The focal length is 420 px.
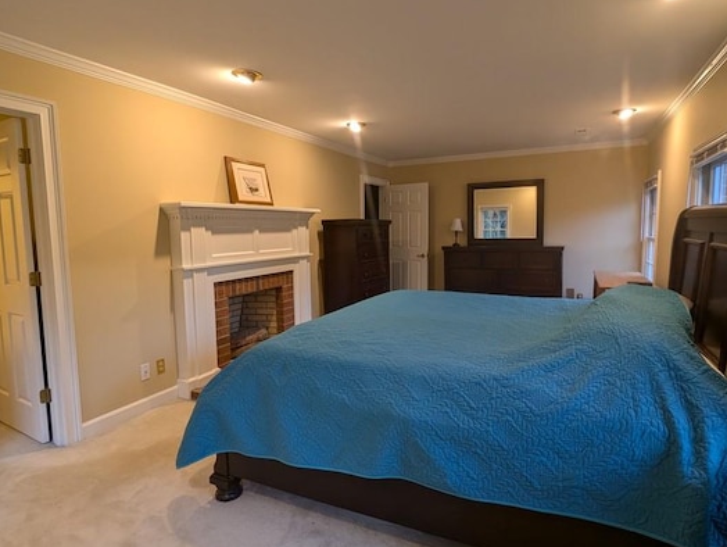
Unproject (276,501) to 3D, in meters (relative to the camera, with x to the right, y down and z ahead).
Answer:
(-0.42, 1.12, 2.08)

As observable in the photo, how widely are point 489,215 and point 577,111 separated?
225 centimetres

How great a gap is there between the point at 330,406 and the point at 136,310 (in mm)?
1958

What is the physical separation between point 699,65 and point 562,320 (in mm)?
1920

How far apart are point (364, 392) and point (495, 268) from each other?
428cm

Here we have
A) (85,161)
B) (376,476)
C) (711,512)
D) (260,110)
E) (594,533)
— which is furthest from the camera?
(260,110)

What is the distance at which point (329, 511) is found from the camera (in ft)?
6.57

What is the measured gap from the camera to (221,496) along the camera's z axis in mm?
2089

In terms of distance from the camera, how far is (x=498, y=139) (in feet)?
16.2

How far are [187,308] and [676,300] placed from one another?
10.4ft

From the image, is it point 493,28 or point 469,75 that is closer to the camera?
point 493,28

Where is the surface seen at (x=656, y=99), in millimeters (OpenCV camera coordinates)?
(2458, -1458, 3380)

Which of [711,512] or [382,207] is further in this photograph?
[382,207]

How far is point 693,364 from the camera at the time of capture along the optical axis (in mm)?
1378

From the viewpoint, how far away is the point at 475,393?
5.19 feet

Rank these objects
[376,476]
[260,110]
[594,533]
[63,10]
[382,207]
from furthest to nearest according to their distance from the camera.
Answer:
[382,207], [260,110], [63,10], [376,476], [594,533]

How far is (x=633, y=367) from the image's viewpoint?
142 centimetres

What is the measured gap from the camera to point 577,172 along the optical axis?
5.37 metres

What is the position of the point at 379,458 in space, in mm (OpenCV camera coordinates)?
(66, 733, 1667)

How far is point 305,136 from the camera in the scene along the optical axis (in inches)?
183

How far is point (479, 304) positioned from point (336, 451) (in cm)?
170

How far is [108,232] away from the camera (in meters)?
2.83

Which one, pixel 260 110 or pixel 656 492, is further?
pixel 260 110
